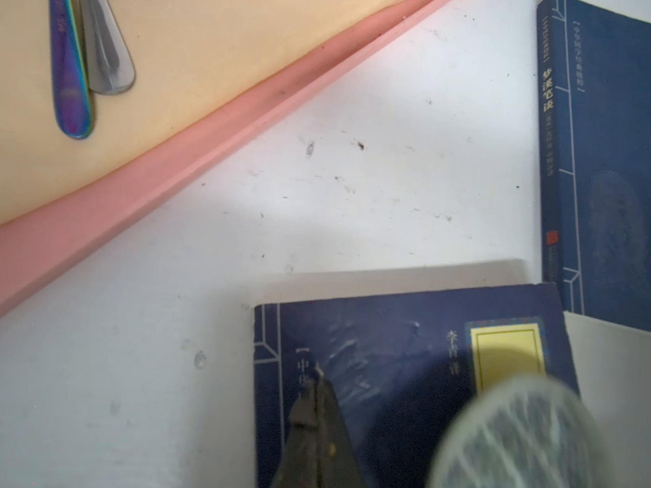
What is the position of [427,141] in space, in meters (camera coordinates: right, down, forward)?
(0.049, -0.047, 0.135)

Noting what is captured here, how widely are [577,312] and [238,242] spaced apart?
15.5 centimetres

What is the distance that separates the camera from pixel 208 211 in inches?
4.12

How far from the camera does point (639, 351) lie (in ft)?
0.478

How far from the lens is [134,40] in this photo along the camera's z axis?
106mm

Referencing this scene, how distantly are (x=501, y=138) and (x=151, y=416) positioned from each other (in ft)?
0.635

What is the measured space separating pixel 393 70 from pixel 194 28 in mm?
93

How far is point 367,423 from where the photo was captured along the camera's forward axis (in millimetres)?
89

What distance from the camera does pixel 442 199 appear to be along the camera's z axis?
0.432 feet

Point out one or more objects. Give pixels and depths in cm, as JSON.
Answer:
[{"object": "dark blue book", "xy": [389, 350], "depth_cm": 9.3}]

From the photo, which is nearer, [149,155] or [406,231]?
[149,155]

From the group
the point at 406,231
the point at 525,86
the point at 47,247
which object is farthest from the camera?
the point at 525,86

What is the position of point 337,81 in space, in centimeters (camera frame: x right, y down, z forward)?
(0.5, -7.2, 12.8)

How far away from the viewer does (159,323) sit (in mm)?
95

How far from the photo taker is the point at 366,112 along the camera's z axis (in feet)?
0.425

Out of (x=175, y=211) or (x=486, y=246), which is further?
(x=486, y=246)

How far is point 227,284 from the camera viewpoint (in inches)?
4.02

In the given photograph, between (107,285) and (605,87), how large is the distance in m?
0.263
